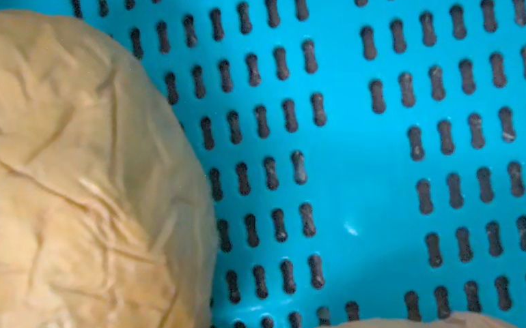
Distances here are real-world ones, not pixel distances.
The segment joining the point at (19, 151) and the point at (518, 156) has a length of 12.1 cm.
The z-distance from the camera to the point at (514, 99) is 12.4 cm.
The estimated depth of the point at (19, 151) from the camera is 10.6 cm.
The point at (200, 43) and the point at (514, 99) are 9.8 cm apart.
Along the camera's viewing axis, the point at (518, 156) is 12.2 cm out.
